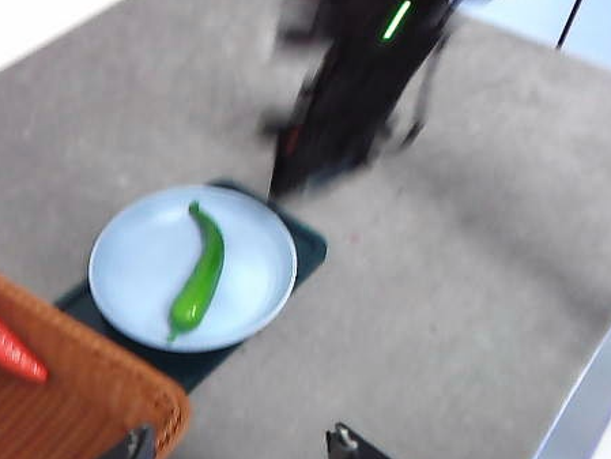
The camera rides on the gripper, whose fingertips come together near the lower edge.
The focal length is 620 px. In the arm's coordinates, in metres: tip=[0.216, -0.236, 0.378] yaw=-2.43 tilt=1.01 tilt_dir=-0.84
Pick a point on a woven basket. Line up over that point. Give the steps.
Woven basket: at (2, 456)
Going straight down, the gripper lands: below the image
Error right in the image ≈ -0.205 m
Error up in the image ≈ 0.159 m
Image right, in the arm's axes = (cos(yaw), sin(yaw)) = (cos(-2.43), sin(-2.43)) = (-0.757, -0.653)
Image up, in the arm's axes = (-sin(yaw), cos(yaw)) = (0.653, -0.757)
Move = error right × image right + error up × image up = -0.205 × (-0.757, -0.653) + 0.159 × (0.653, -0.757) = (0.259, 0.014) m
New position = tip + move = (0.216, -0.236) + (0.259, 0.014) = (0.475, -0.222) m
Distance to move = √(0.259² + 0.014²) = 0.259 m
Lined up before the move (within 0.02 m)? 0.259 ≥ 0.02, so no
